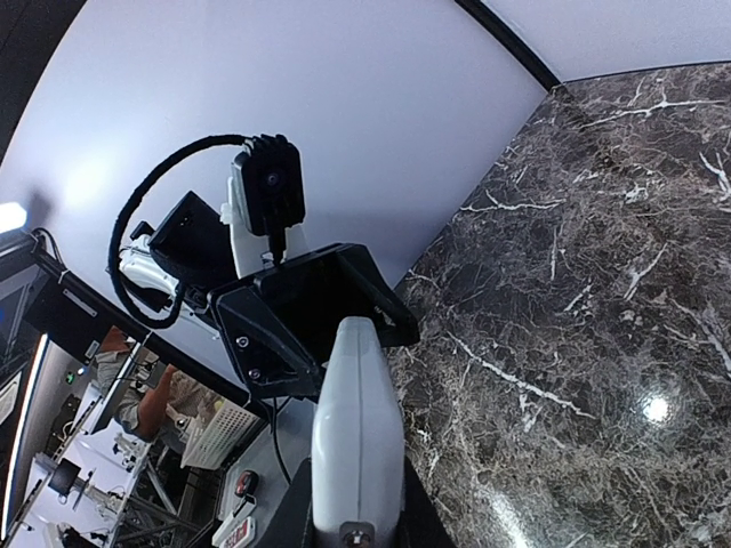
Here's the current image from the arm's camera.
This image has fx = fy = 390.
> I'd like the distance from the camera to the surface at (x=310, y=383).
Roughly 173 mm.
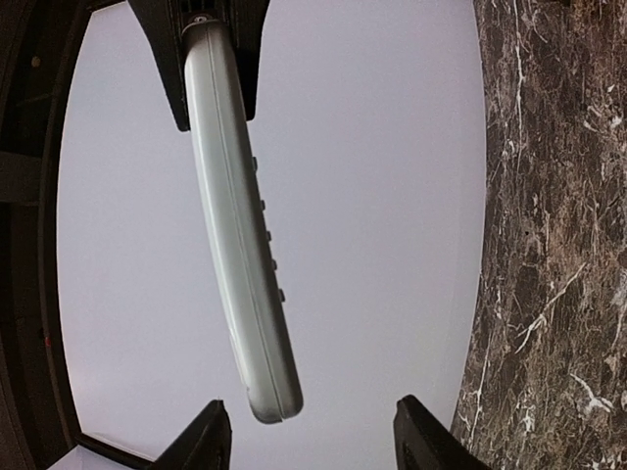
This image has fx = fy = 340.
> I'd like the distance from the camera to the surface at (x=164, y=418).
Roughly 664 mm.
